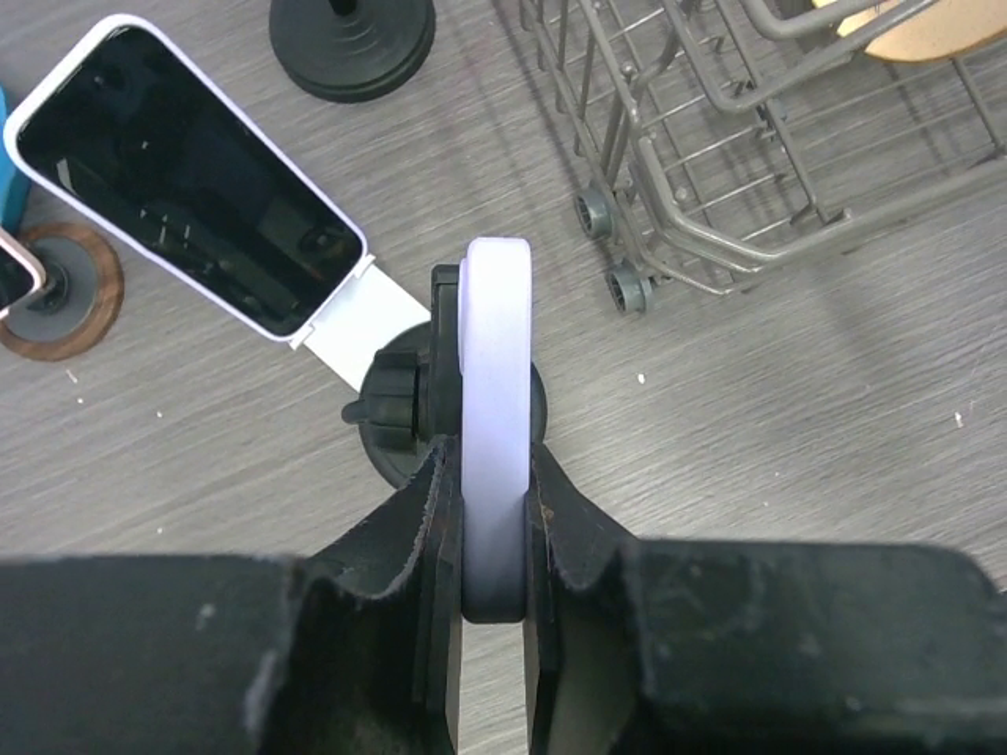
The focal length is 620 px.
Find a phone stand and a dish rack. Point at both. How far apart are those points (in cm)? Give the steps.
Phone stand: at (51, 329), depth ≈ 39.6 cm
Dish rack: at (749, 145), depth ≈ 39.0 cm
Gap in the image plane ≈ 46.5 cm
Depth gap = 39.6 - 39.0 = 0.6 cm
Distance = sqrt(gap in the image plane^2 + depth gap^2) = sqrt(46.5^2 + 0.6^2) = 46.5 cm
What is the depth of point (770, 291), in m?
0.378
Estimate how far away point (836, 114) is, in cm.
38.9
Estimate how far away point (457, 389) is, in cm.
16.3
